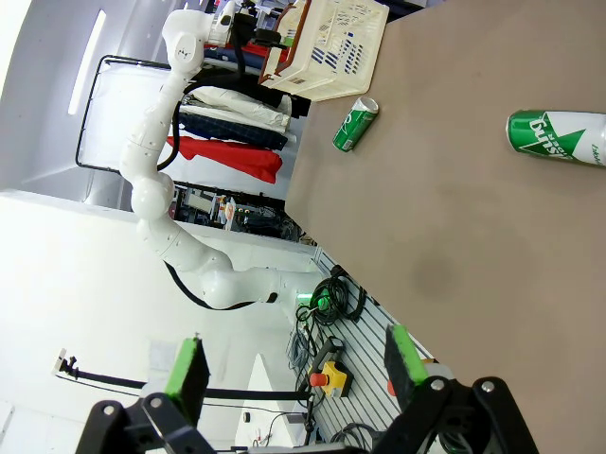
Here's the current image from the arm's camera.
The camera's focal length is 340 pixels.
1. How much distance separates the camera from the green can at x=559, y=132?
The z-distance from the camera to the green can at x=559, y=132 is 0.258m.
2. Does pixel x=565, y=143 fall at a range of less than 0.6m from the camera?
yes
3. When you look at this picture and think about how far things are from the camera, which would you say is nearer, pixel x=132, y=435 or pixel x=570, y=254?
Looking at pixel x=132, y=435 and pixel x=570, y=254, what sits nearer the lens is pixel x=132, y=435.
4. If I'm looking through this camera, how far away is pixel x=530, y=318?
As far as I can tell, pixel x=530, y=318 is 0.312m from the camera.
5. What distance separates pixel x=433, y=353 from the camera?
The distance between the lens and pixel x=433, y=353 is 0.444m.
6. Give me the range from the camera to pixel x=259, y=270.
Pixel x=259, y=270 is at a depth of 1.063m.
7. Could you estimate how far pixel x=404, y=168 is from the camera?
The photo places pixel x=404, y=168 at a depth of 0.586m.
